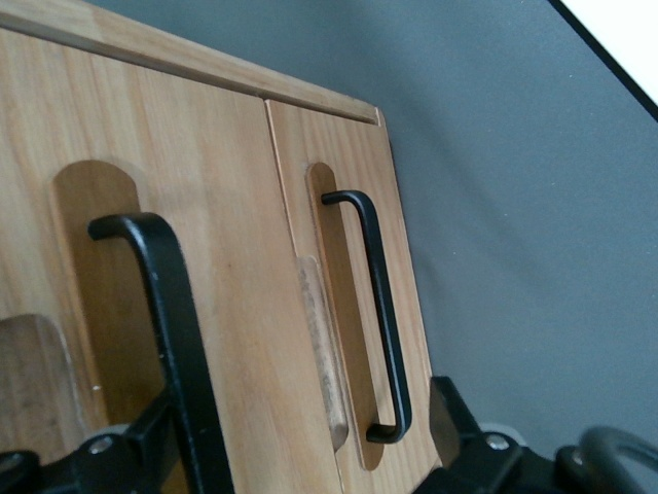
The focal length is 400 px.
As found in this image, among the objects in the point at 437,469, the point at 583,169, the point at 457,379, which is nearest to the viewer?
the point at 437,469

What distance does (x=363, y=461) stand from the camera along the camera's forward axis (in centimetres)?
25.7

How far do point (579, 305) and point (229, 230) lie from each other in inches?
10.79

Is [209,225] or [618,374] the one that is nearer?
[209,225]

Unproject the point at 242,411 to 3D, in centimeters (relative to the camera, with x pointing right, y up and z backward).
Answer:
(-4.2, -7.5, -18.0)

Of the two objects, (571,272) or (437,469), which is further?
(571,272)

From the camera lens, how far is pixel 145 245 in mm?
116

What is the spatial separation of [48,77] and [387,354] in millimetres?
233

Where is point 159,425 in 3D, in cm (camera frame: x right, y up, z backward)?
(-5.0, -5.1, -11.3)

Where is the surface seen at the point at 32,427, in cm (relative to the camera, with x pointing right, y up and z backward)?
(-8.9, -5.3, -11.6)

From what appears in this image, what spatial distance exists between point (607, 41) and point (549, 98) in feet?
0.155

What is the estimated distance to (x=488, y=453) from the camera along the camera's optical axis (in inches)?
3.59

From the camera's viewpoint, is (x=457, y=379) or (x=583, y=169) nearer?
(x=583, y=169)

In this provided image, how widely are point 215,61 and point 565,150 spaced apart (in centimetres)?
25.5

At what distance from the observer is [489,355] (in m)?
0.352

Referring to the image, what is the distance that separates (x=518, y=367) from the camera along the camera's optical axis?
0.340 meters

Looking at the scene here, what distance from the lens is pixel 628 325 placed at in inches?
11.51

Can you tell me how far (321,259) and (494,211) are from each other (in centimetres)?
16.6

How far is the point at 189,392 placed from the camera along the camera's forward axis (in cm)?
11.8

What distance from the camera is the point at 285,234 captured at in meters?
0.227

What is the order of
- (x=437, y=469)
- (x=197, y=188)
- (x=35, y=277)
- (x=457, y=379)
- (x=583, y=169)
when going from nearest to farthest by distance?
(x=437, y=469) < (x=35, y=277) < (x=197, y=188) < (x=583, y=169) < (x=457, y=379)

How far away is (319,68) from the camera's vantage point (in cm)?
39.5

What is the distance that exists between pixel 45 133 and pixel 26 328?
0.064 meters
